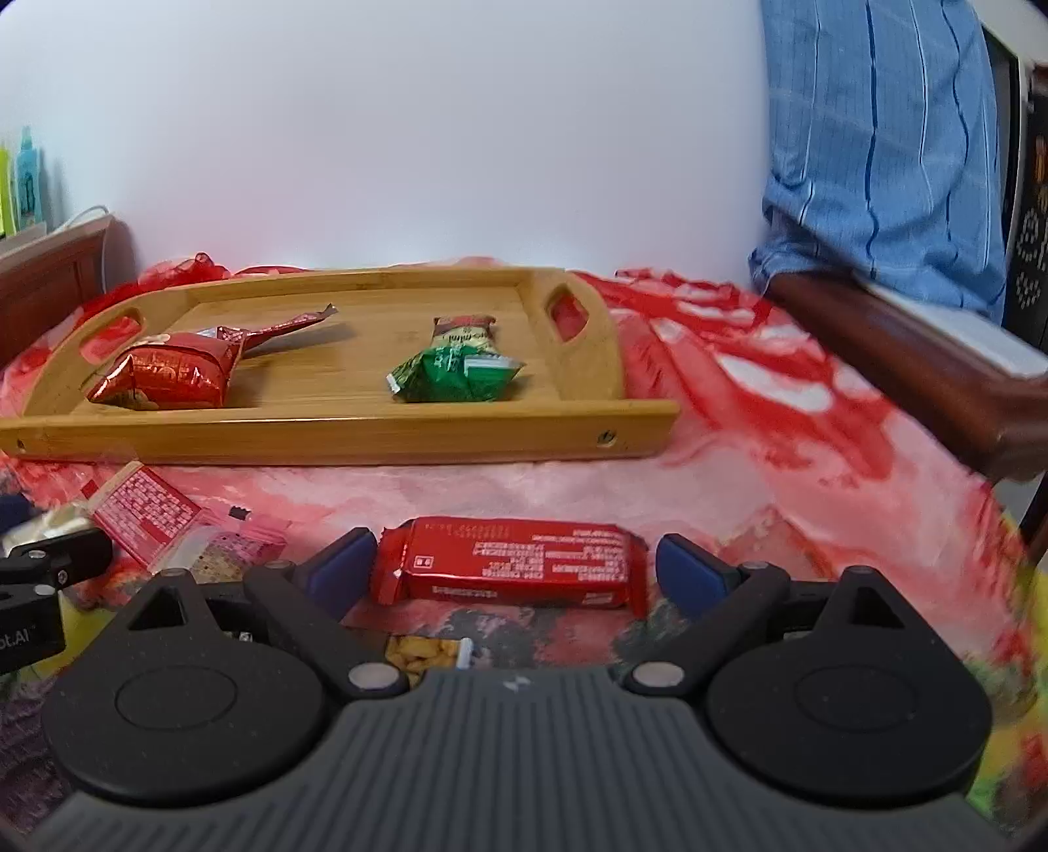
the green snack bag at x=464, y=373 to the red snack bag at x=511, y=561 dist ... 0.097 meters
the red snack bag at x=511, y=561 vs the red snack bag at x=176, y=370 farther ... The red snack bag at x=176, y=370
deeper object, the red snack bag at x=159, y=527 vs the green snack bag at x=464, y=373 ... The green snack bag
